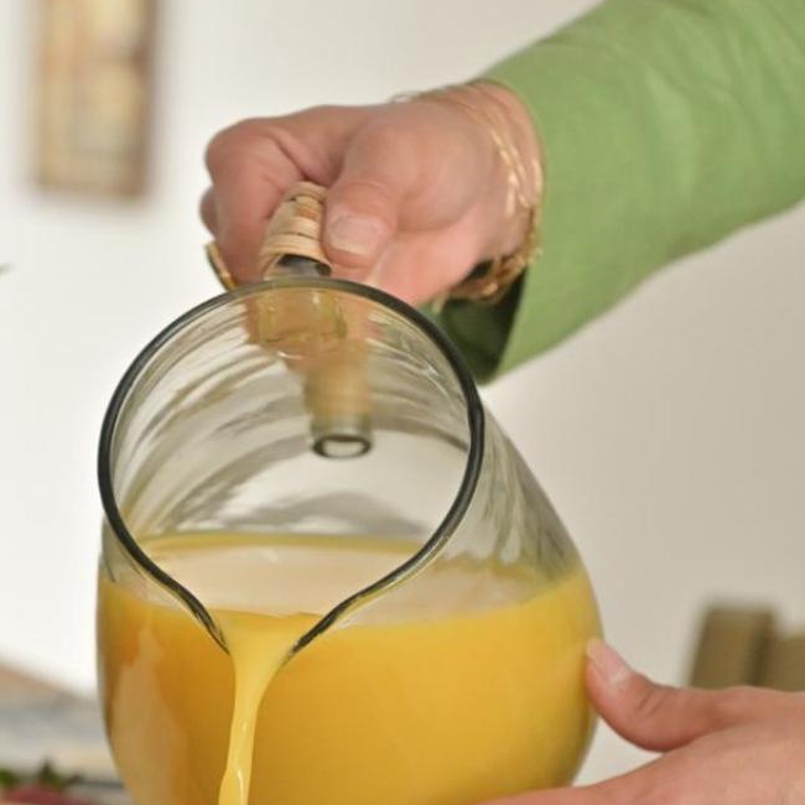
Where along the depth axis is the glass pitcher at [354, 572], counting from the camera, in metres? Roughly 1.028 metres
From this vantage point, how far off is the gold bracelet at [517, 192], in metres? Roughly 1.208 metres
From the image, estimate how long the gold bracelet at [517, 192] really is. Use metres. Roughly 0.066 metres
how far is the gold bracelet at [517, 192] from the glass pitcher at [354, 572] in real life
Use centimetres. Roughly 22.9 centimetres
